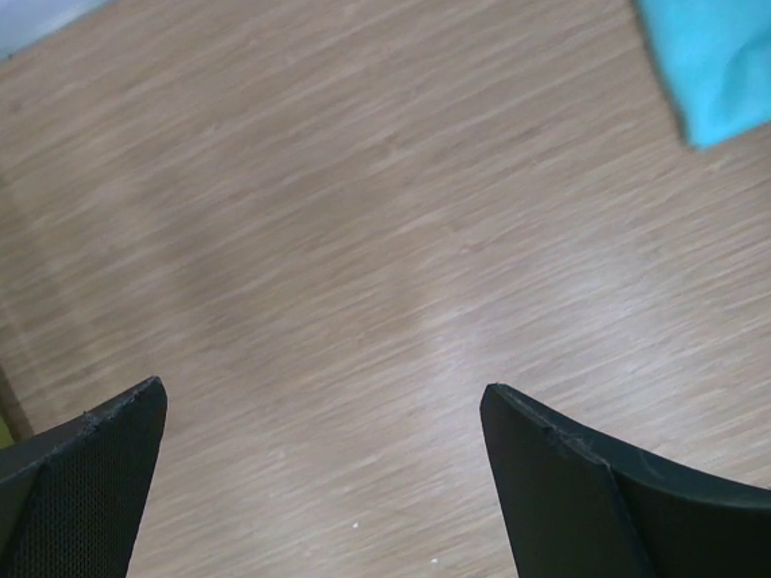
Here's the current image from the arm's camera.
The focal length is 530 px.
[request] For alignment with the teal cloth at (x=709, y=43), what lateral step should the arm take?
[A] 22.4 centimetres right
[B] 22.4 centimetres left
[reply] [A] 22.4 centimetres right
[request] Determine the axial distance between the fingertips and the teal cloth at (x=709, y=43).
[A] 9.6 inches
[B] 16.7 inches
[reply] [A] 9.6 inches
